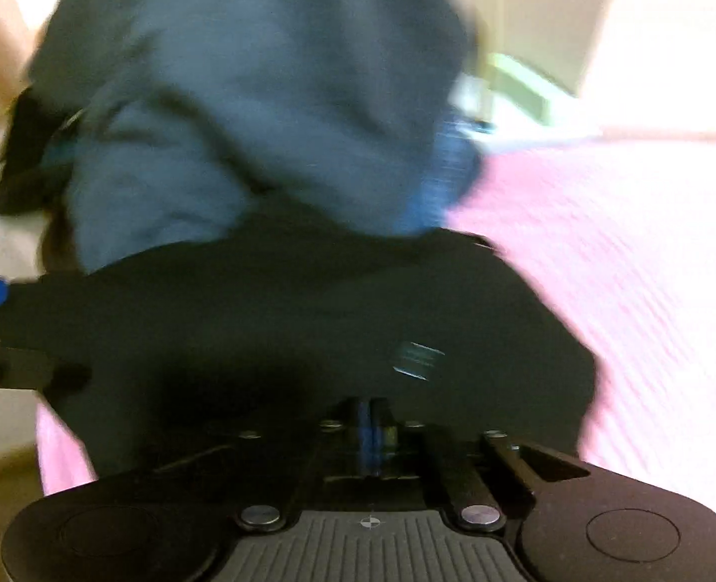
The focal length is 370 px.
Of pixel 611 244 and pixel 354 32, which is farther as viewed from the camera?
pixel 611 244

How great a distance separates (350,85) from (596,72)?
42.4cm

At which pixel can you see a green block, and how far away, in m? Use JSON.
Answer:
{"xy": [521, 86], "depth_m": 0.432}

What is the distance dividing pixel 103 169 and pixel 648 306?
46.2cm

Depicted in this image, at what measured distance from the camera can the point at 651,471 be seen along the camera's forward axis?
17.9 cm

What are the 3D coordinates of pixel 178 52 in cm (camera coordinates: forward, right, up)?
(17.3, -10.8, 14.6)

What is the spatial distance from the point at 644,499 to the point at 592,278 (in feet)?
0.89

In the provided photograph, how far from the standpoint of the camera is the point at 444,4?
202 millimetres

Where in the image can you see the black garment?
(281, 322)

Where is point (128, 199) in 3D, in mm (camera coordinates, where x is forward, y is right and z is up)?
(234, -170, 70)

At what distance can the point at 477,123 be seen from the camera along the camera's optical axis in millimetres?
401

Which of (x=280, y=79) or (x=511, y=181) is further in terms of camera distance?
(x=511, y=181)

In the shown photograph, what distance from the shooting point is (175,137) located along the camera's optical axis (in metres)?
0.21

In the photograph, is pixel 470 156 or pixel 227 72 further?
pixel 470 156

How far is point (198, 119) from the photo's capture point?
20.4cm

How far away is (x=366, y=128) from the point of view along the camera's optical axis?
0.764 feet

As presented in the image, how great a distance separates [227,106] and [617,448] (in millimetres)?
334

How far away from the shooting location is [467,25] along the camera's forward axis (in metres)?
0.22

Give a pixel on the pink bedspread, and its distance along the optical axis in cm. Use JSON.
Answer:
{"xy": [646, 281], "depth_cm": 27.2}

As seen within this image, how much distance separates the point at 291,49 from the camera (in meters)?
0.20
